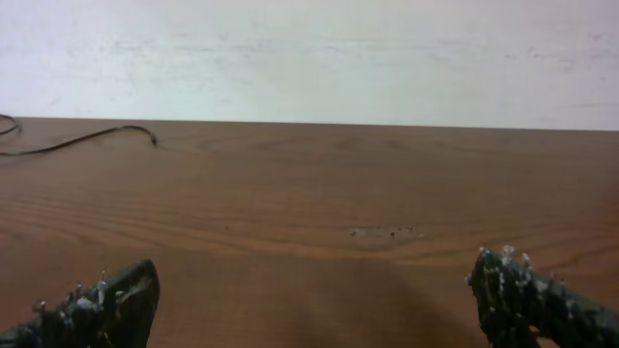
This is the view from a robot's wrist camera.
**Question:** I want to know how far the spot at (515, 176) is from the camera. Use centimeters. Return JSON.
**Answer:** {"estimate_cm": 45.1}

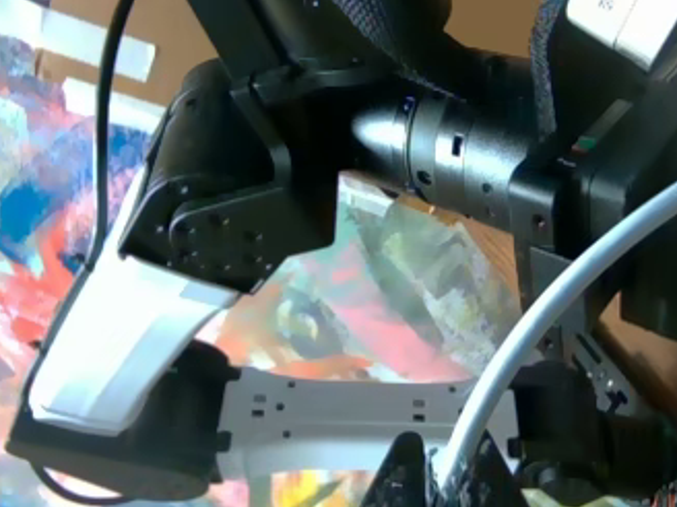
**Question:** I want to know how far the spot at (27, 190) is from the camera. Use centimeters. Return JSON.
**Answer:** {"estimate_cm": 94.0}

